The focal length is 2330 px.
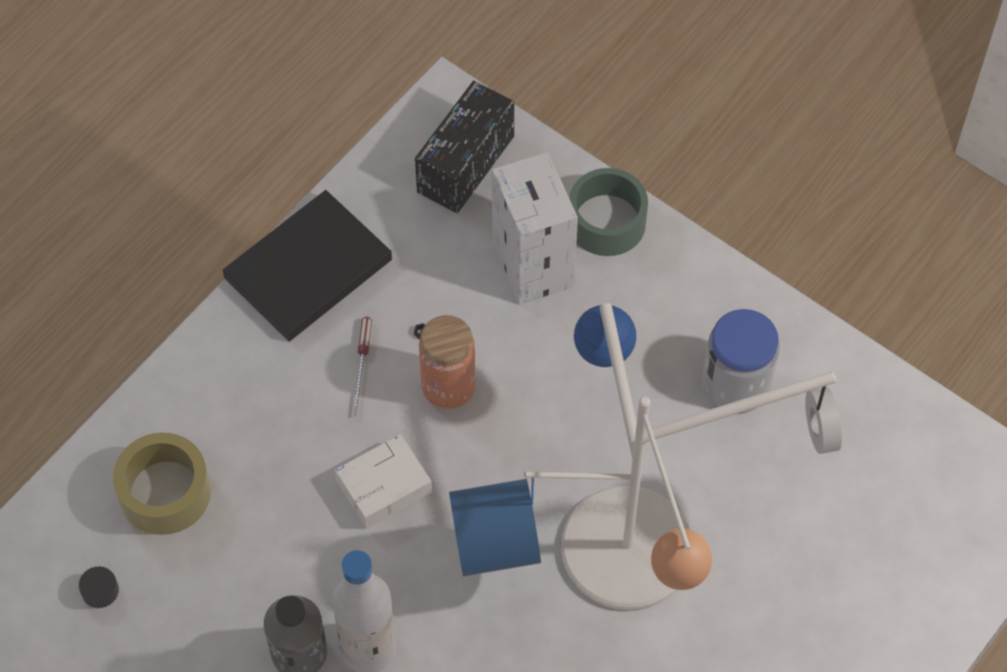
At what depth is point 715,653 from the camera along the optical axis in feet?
8.218

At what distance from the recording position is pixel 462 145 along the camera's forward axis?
2720mm

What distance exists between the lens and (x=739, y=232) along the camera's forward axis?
3.674m

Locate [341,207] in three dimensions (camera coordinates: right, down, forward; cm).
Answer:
(-19.1, -15.2, 274.5)

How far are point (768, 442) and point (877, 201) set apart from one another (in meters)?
1.165

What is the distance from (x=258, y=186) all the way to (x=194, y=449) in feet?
3.950

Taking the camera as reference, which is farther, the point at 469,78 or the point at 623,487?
the point at 469,78

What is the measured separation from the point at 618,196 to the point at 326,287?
368 millimetres

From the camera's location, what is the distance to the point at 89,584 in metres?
2.520

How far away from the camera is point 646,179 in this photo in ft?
12.206

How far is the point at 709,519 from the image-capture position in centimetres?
257.9

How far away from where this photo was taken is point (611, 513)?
2.567 meters

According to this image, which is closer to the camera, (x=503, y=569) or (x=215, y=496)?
(x=503, y=569)

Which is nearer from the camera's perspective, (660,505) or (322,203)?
(660,505)

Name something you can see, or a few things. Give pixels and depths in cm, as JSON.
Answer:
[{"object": "jar", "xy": [447, 362], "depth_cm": 254.4}, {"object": "ball", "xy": [681, 561], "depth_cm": 212.2}]

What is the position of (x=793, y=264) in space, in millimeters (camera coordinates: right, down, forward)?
(454, -113, 3646)

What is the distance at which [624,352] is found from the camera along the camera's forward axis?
2.439 meters

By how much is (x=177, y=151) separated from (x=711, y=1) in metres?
0.920
